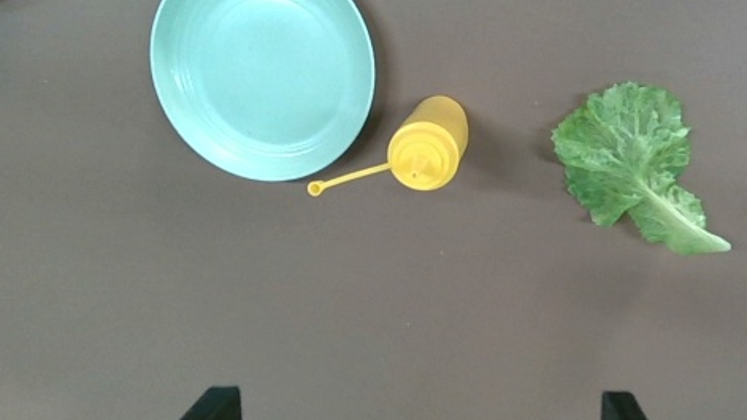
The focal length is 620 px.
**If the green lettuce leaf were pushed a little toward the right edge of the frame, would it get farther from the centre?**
Yes

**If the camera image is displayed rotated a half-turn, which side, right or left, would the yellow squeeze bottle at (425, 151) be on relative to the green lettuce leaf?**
Right

